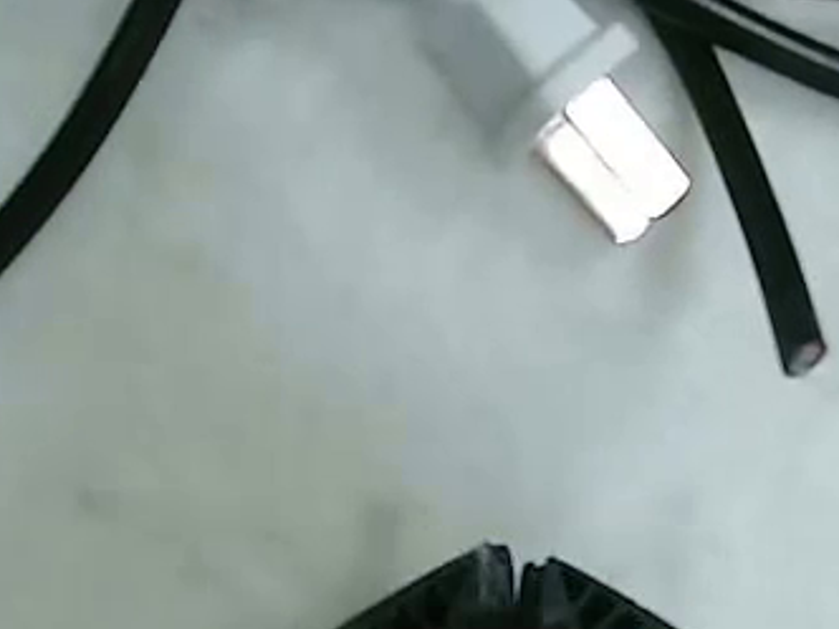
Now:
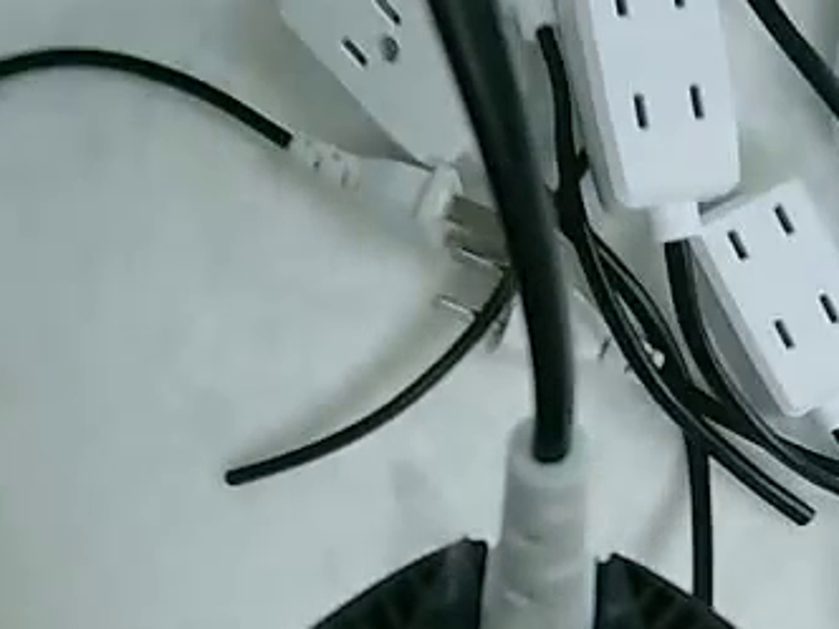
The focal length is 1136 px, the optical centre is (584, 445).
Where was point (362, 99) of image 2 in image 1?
out of view
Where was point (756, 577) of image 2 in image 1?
out of view
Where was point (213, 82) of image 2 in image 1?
out of view
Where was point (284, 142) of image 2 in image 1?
out of view
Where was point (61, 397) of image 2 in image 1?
out of view
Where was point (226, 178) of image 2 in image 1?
out of view
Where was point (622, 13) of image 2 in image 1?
out of view
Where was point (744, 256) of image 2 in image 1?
out of view
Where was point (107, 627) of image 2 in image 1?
out of view
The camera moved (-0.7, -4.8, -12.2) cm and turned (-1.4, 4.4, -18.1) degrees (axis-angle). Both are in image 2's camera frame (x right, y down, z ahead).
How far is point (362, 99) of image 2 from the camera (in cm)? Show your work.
Same point in image 1: out of view, so can't triangulate
Depth ~ 23.9 cm
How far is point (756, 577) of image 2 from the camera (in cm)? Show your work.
Same point in image 1: out of view, so can't triangulate
Depth ~ 26.6 cm
